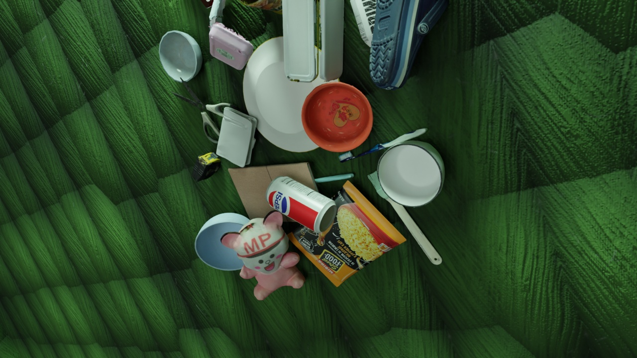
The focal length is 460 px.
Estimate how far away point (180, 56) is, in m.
0.956
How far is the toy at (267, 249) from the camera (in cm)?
100.0
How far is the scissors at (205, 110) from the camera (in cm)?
99.6
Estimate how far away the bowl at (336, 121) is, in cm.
83.0
